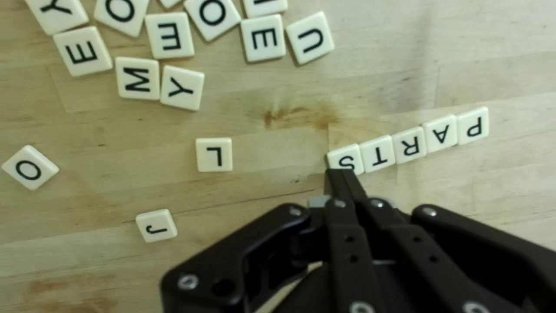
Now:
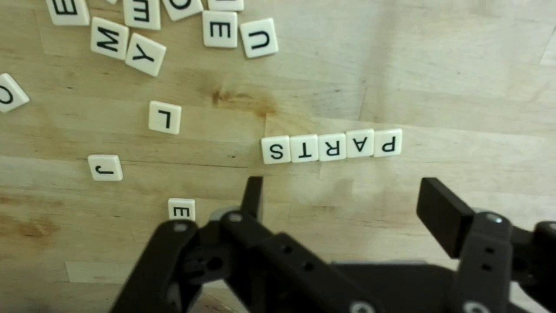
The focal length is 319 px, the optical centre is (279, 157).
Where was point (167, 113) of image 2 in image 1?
[217, 148]
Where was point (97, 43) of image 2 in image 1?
[125, 87]
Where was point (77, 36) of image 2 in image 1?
[102, 84]
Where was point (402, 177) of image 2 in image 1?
[491, 161]
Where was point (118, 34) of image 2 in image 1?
[147, 71]
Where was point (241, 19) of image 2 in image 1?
[286, 21]
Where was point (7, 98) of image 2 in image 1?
[34, 173]
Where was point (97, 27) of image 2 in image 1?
[123, 68]
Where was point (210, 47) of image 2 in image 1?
[255, 62]
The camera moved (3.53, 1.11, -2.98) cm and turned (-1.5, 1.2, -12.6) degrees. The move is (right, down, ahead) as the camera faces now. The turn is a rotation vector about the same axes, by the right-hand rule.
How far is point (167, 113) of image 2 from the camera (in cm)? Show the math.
Match in image 1: (217, 148)
Lens distortion: small
Without the rotation = (217, 148) rotated by (1.5, -1.2, 12.6) degrees = (214, 126)
Disparity in x = 214 − 167 = 47 px
Pixels from centre = 214 − 279 = -65 px
Depth = (focal length × move right − pixels from centre × move ahead) ÷ disparity = (319 × 3.53 − (-65) × (-2.98)) ÷ 47 = (1126.07 − 193.7) ÷ 47 = 932.37 ÷ 47 = 19.8 cm
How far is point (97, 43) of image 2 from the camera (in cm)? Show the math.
Match in image 1: (125, 87)
Lens distortion: small
Without the rotation = (125, 87) rotated by (1.5, -1.2, 12.6) degrees = (136, 44)
Disparity in x = 136 − 97 = 39 px
Pixels from centre = 136 − 279 = -143 px
Depth = (focal length × move right − pixels from centre × move ahead) ÷ disparity = (319 × 3.53 − (-143) × (-2.98)) ÷ 39 = (1126.07 − 426.14) ÷ 39 = 699.93 ÷ 39 = 17.9 cm
